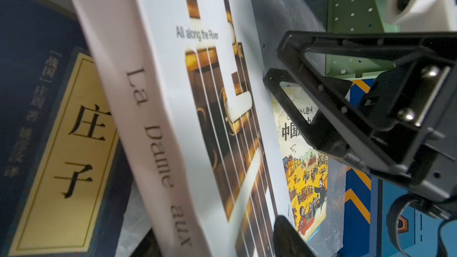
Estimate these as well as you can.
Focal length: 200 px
- To make the yellow picture book seen at [304, 172]'s bounding box enclose the navy yellow-labelled book seen at [1, 90] as well, do you extend it on the left or right side?
- Left.
- Facing the same way as the lens, would the yellow picture book seen at [304, 172] be off to your left or right?
- Right.
- If someone wrongly assumed the navy yellow-labelled book seen at [1, 90] and the yellow picture book seen at [304, 172] were equally far from the camera, would they underestimate or overestimate how big the yellow picture book seen at [304, 172] is compared with the navy yellow-labelled book seen at [1, 90]?
- Underestimate.
- Suppose a person claims the yellow picture book seen at [304, 172] is farther from the lens than the navy yellow-labelled book seen at [1, 90]. Is that person wrong or right?
- Right.
- To hold on to the navy yellow-labelled book seen at [1, 90] with a single half-width crop, which side should I cut away, right or left?
- Right.
- With y measured upward from the image's bottom edge, is the y of the yellow picture book seen at [304, 172] less than the y of the navy yellow-labelled book seen at [1, 90]?
- Yes.
